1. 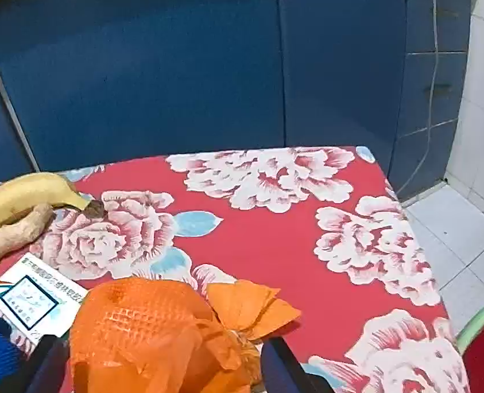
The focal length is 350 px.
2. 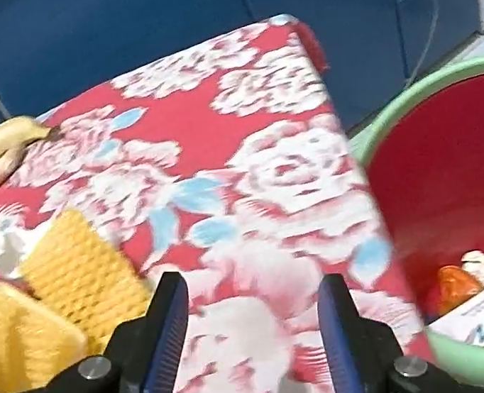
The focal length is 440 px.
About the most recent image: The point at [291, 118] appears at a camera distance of 12.3 inches.
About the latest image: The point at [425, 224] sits 15.2 inches from the camera.
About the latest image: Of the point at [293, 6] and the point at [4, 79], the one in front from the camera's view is the point at [4, 79].
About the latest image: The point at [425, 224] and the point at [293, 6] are 23.1 inches apart.
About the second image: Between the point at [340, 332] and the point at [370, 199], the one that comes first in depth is the point at [340, 332].
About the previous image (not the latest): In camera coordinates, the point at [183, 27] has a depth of 19.7 inches.
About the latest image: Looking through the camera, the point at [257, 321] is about 8.2 inches away.
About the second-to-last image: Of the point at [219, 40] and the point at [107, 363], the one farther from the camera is the point at [219, 40].
